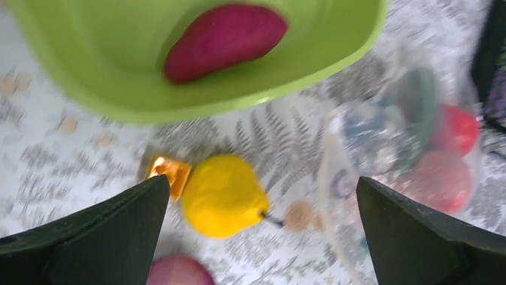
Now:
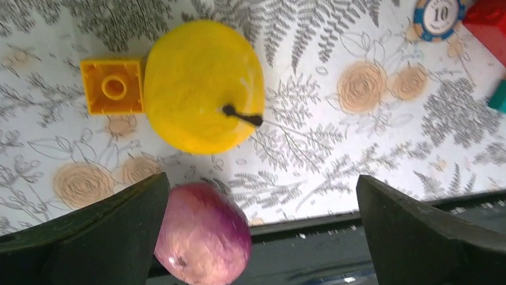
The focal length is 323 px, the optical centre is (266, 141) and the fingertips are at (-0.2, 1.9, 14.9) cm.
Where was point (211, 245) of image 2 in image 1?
out of view
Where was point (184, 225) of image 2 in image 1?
[182, 283]
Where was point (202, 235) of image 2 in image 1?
out of view
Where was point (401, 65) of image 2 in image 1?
[321, 208]
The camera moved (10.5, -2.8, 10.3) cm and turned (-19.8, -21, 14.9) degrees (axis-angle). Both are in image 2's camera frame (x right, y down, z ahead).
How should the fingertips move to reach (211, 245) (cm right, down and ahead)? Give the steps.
Same point in image 1: out of view, so can't triangulate
Estimated depth ≈ 19.4 cm
Right of the camera = (x − centre x) × depth ÷ focal length = (211 − 266) × 19.4 ÷ 323 = -3.3 cm
Down from the camera = (y − centre y) × depth ÷ focal length = (245 − 141) × 19.4 ÷ 323 = 6.2 cm
From the fingertips = (right, down, depth) − fingertips = (-3.3, 6.2, 19.4) − (-0.2, 1.9, 14.9) = (-3.1, 4.3, 4.5) cm
Between the fingers? no
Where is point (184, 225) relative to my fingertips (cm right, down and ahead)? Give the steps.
Same point in image 1: (182, 283)
Lens distortion: small
Corrected for the turn = (182, 283) rotated by (19.8, 21, -14.9) degrees = (326, 163)
Parallax in x = 326 − 184 = 142 px
Pixels from centre = 326 − 266 = 60 px
Depth = (focal length × move right − pixels from centre × move ahead) ÷ parallax = (323 × 10.5 − 60 × 10.3) ÷ 142 = (3391.5 − 618) ÷ 142 = 2773.5 ÷ 142 = 19.5 cm
Right of the camera = (x − centre x) × depth ÷ focal length = (184 − 266) × 19.5 ÷ 323 = -5.0 cm
Down from the camera = (y − centre y) × depth ÷ focal length = (225 − 141) × 19.5 ÷ 323 = 5.1 cm
From the fingertips = (right, down, depth) − fingertips = (-5.0, 5.1, 19.5) − (-0.2, 1.9, 14.9) = (-4.8, 3.2, 4.6) cm
Between the fingers? no
